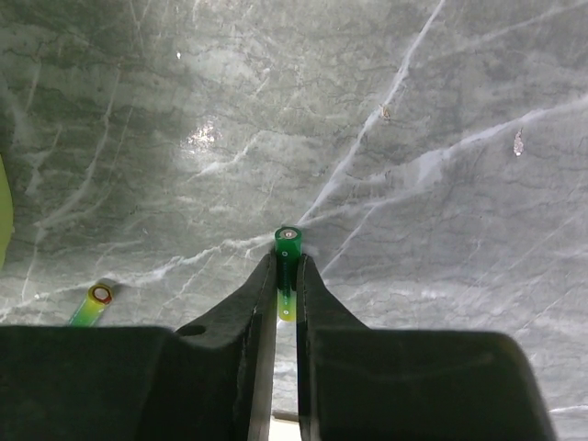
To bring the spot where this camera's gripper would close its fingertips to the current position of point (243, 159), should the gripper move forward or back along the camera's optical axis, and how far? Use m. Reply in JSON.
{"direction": "back", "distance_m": 0.021}

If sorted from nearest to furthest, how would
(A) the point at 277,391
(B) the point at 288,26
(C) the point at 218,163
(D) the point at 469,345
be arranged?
(D) the point at 469,345 → (B) the point at 288,26 → (C) the point at 218,163 → (A) the point at 277,391

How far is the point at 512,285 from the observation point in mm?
157

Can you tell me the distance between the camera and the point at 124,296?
16.3 centimetres

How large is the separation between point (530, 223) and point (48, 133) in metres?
0.181

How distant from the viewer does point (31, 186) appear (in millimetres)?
135

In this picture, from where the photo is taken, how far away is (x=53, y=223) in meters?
0.143

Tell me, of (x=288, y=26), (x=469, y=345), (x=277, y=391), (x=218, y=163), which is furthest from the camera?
(x=277, y=391)

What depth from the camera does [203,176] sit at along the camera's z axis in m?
0.132

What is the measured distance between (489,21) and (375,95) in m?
0.038

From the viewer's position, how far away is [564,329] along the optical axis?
17.1cm

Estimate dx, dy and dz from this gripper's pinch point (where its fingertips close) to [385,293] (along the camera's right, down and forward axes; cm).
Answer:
(4.3, 1.5, 1.1)

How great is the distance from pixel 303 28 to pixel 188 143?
5.4 centimetres

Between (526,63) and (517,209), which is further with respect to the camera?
(517,209)

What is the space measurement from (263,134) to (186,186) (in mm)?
36

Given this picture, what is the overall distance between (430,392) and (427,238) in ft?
0.397

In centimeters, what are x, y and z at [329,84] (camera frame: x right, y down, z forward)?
(0.9, -4.3, 11.4)

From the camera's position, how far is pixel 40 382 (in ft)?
0.102

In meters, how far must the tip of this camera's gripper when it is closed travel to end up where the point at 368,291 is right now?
0.039

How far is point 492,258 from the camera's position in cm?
14.9

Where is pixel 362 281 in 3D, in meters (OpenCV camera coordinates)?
(0.027, 0.027, 0.156)

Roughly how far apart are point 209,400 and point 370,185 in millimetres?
96

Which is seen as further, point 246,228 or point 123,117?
point 246,228

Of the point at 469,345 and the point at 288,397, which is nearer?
the point at 469,345

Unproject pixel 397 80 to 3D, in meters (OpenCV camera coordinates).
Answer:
(0.030, -0.043, 0.113)

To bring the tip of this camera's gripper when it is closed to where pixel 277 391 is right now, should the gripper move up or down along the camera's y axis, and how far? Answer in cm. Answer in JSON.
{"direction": "down", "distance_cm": 7.8}

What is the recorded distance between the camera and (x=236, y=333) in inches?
2.81
